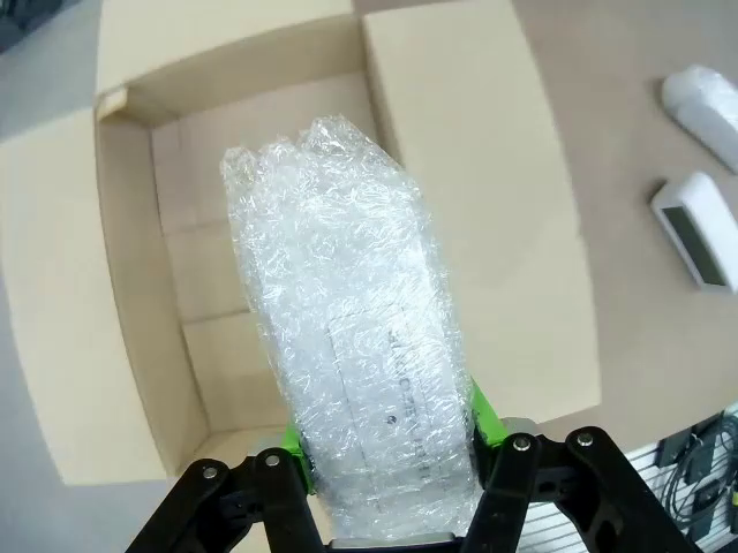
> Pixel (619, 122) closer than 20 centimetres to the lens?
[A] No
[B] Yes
A
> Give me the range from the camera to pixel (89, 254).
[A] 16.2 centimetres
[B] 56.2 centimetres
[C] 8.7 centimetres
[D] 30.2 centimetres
D
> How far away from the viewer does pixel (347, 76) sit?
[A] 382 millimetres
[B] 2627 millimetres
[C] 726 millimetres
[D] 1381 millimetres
A
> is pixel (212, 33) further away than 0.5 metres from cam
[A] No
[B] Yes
A
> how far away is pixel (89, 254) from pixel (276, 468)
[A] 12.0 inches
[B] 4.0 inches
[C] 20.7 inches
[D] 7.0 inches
A
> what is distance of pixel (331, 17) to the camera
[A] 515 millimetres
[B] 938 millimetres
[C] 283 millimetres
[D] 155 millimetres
C
